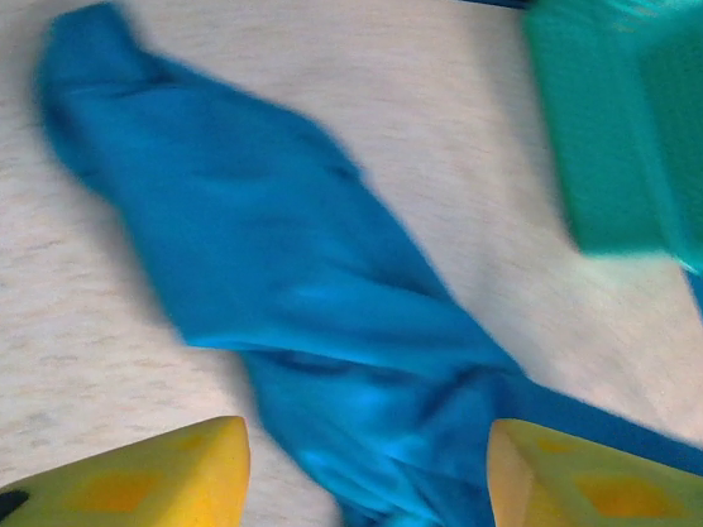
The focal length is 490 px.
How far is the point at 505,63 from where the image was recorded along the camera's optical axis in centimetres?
50.7

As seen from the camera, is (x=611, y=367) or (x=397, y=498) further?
(x=611, y=367)

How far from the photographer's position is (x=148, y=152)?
0.253 m

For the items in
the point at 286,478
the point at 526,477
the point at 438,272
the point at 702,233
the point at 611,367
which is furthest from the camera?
the point at 702,233

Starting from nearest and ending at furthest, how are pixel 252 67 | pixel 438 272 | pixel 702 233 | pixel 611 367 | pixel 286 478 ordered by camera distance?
pixel 286 478 → pixel 252 67 → pixel 438 272 → pixel 611 367 → pixel 702 233

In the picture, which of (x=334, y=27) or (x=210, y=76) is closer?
(x=210, y=76)

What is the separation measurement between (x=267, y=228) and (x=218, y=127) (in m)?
0.067

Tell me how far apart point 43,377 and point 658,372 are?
0.556 m

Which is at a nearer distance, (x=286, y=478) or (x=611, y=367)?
(x=286, y=478)

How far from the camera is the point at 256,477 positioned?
0.915 ft

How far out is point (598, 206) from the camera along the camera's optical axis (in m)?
0.457

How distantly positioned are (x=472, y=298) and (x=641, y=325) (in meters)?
0.250

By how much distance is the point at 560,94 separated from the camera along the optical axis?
0.492 meters

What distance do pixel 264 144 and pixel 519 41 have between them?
1.251 feet

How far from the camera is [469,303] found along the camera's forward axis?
0.397m

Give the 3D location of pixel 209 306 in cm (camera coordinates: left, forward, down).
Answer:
(7.2, 25.2, 2.2)

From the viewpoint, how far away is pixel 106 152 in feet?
0.807

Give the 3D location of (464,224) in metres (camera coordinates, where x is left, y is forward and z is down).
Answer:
(-0.096, 0.417, -0.033)

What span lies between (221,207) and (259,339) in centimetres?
7.1

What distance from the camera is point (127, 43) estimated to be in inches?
10.78

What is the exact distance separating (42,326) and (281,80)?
22.3 centimetres

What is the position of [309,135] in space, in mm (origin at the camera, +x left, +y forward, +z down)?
(27, 319, -82)

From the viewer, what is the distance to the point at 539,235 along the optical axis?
46.5cm
